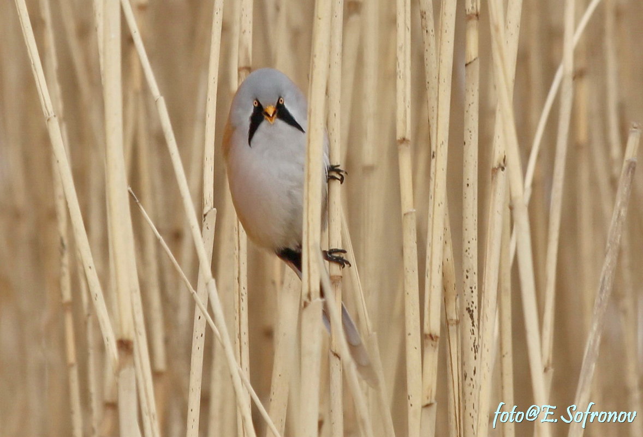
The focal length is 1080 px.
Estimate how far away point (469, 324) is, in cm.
42.7
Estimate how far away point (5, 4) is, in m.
0.597
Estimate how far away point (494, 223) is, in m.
0.410
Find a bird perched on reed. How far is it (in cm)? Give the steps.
Location: (277, 176)
Edges: (249, 76), (367, 376)
Span in pixels = sqrt((367 - 249)^2 + (376 - 76)^2) = 322 px
Physical span ≈ 14.0 cm
Distance from the camera = focal length * physical span / span in pixels = 1080 * 14.0 / 322 = 47.0 cm
